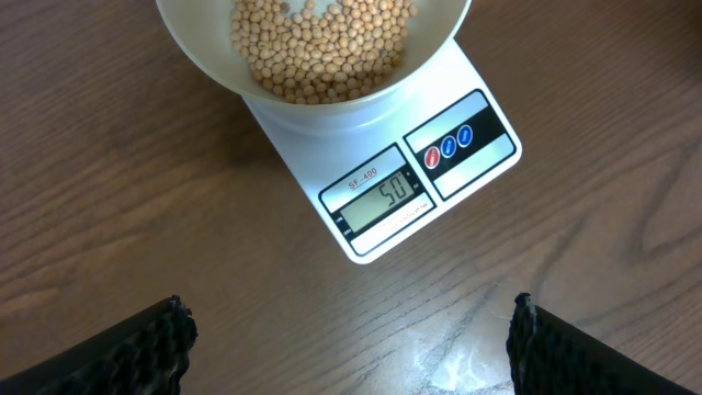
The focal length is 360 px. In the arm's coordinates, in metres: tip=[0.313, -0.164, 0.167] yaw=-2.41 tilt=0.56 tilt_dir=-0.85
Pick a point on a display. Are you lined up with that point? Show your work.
Display: pixel (393, 191)
Going straight down, the gripper lands at: (349, 267)
Error right in the picture ≈ 0.031 m
Error up in the picture ≈ 0.055 m
Picture right, in the arm's axes = (cos(yaw), sin(yaw)) = (cos(-2.41), sin(-2.41)) = (-0.744, -0.668)
Picture up, in the arm's axes = (-sin(yaw), cos(yaw)) = (0.668, -0.744)
Move = error right × picture right + error up × picture up = 0.031 × (-0.744, -0.668) + 0.055 × (0.668, -0.744) = (0.014, -0.062) m
New position = tip + move = (0.313, -0.164) + (0.014, -0.062) = (0.327, -0.226) m
Distance to move = √(0.014² + (-0.062)²) = 0.064 m
Lined up (within 0.02 m)? 0.064 ≥ 0.02, so no
